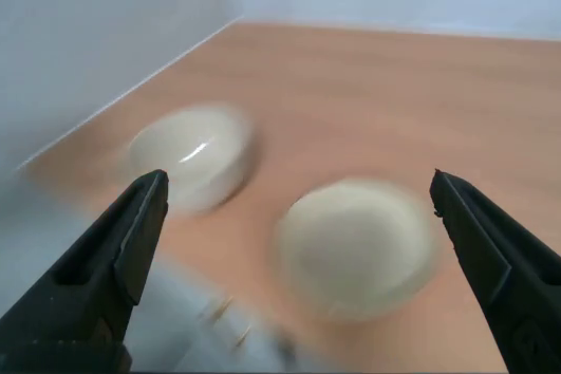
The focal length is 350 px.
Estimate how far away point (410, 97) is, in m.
0.53
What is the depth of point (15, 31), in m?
0.47
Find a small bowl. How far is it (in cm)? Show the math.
Location: (354, 237)
Edges: (279, 266), (430, 233)
Size in the image = √((430 − 279)² + (266 − 233)²) = 155 px
Real size ≈ 15.1 cm
Depth = focal length × real size / size in the image = 350 × 15.1 / 155 = 34.1 cm
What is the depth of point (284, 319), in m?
0.29
